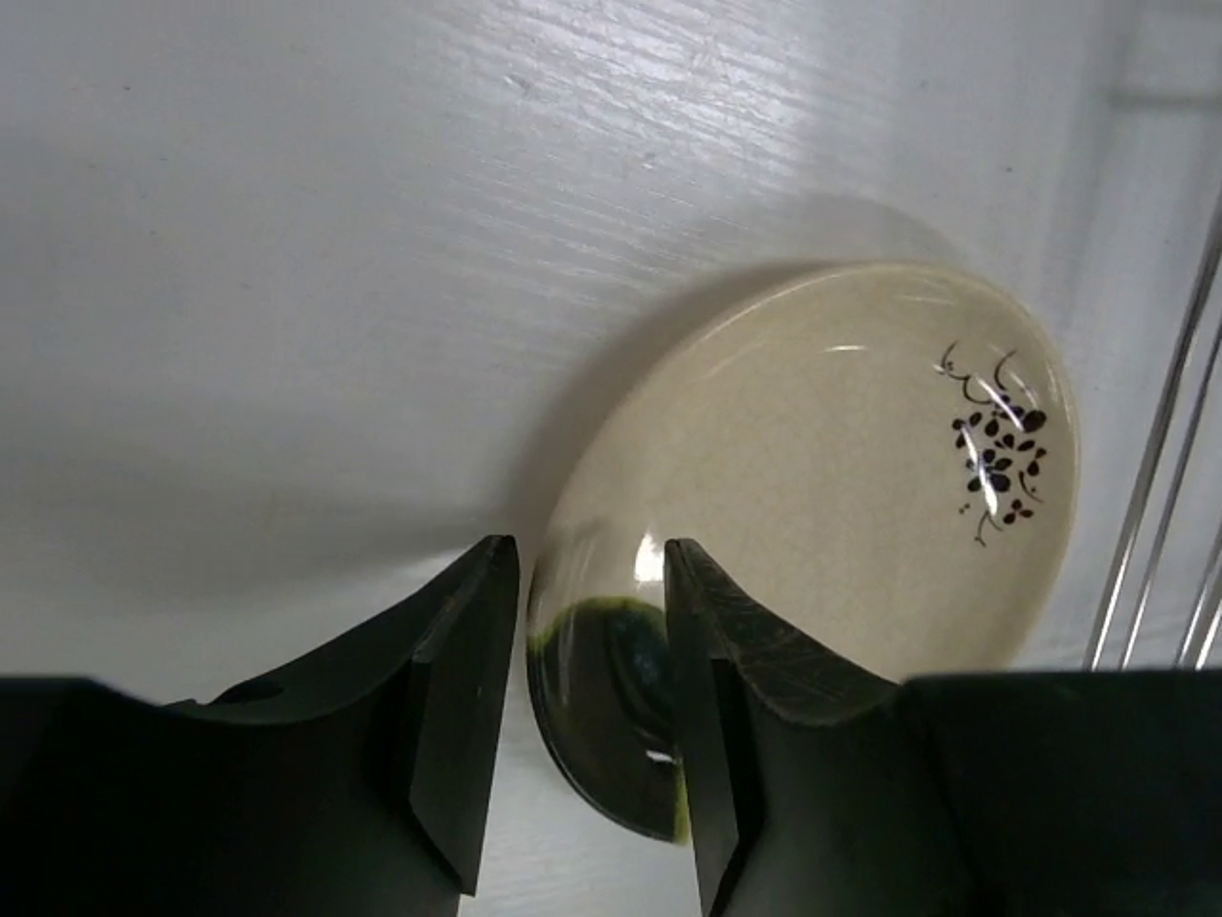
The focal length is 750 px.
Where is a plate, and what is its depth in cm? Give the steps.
Pixel: (860, 438)
Edges: (530, 668), (1066, 382)
Span in the image = √((1066 - 530)² + (668 - 382)²) = 608 px
True span ≈ 14.8 cm
Depth = focal length · true span / span in the image = 750 · 14.8 / 608 = 18.3 cm
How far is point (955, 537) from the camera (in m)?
0.203
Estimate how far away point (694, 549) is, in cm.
13.4
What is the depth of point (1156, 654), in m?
0.270
